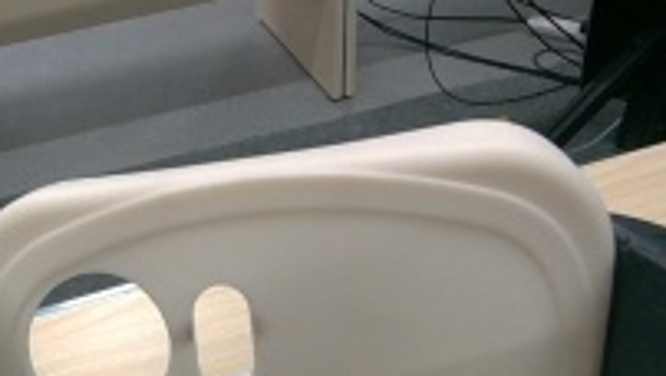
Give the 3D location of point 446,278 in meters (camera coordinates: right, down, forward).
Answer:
(0.013, 0.011, 0.089)

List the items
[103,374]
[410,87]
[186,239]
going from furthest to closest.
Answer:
[410,87] → [103,374] → [186,239]

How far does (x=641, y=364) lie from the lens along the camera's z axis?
9.2 centimetres

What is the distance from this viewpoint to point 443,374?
9.2cm

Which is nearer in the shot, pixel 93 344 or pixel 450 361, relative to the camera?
pixel 450 361

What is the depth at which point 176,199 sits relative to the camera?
8.1 cm

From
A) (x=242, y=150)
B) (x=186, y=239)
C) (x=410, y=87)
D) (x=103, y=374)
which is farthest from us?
(x=410, y=87)

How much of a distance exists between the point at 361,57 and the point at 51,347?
165.2 centimetres

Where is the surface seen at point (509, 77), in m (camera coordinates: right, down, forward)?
(0.421, -0.271, 1.865)

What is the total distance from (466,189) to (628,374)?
3.1cm

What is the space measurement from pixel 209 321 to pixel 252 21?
1878 mm

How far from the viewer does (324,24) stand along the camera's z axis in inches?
68.74

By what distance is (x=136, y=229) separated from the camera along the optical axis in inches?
3.18

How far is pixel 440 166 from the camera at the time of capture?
8.6cm

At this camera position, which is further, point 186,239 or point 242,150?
point 242,150

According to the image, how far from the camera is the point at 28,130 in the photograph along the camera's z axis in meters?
1.730

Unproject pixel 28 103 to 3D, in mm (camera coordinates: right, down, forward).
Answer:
(-822, -228, 1828)

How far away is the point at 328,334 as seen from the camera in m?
0.088

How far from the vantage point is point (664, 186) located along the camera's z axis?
1.701ft

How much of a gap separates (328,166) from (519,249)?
0.025 m

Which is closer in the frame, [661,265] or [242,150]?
[661,265]

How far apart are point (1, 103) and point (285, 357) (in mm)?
1973
